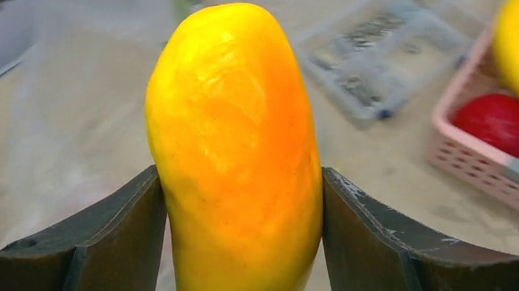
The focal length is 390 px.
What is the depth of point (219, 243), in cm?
11.0
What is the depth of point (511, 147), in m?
0.33
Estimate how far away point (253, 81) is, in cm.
10.8
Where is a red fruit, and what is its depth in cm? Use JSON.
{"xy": [494, 118], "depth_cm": 33.5}
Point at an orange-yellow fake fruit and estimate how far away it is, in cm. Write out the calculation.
Pixel: (228, 107)
Edge pixels: (159, 176), (316, 150)
Apparent span = sqrt((316 - 159)^2 + (176 - 150)^2) = 159 px
Physical span: about 4.8 cm
Distance from the camera = focal length * physical span / apparent span = 390 * 4.8 / 159 = 11.8 cm
